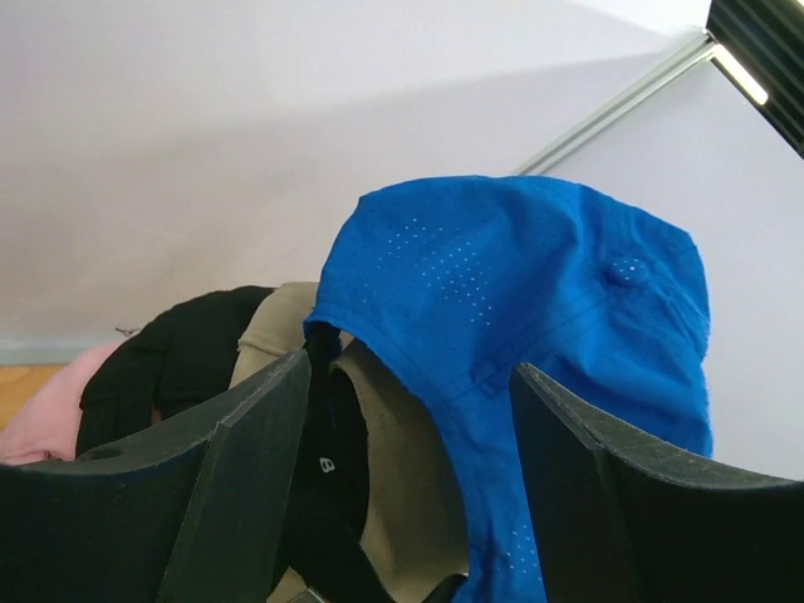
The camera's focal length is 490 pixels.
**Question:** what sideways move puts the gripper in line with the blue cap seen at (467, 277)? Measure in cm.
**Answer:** right by 2.1

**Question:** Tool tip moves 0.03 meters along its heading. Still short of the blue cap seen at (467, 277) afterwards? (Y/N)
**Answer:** Y

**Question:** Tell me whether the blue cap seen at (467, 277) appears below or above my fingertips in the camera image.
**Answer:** above

